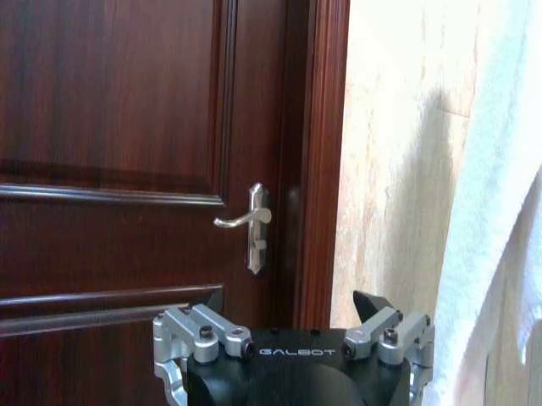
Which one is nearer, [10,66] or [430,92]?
[10,66]

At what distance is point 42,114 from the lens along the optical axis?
450mm

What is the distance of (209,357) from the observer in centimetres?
12.5

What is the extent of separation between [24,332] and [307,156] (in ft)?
1.767

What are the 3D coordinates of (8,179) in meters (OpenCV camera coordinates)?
(-0.430, -0.030, 0.440)

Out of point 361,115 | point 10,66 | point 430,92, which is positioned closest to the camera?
point 10,66

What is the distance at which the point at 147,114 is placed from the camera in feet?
1.668

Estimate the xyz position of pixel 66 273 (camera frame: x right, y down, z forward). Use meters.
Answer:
(-0.363, 0.089, 0.472)

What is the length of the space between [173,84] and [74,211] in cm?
24.3

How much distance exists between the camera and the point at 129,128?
0.498m

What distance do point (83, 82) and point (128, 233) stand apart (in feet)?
0.686

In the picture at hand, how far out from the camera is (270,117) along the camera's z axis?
60.1cm

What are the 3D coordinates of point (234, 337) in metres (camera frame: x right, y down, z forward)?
(-0.019, 0.046, 0.128)

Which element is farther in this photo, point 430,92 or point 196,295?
point 430,92

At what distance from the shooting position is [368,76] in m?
0.587

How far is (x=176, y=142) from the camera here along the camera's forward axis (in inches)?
20.89

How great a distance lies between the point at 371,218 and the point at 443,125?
280 millimetres

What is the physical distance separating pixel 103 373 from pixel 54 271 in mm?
165

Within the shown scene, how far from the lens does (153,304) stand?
529mm

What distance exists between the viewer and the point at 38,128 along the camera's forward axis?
44.9cm

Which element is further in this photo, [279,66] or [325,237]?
[279,66]

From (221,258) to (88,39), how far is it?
0.377 meters

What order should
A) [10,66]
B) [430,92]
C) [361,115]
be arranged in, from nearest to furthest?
[10,66] → [361,115] → [430,92]
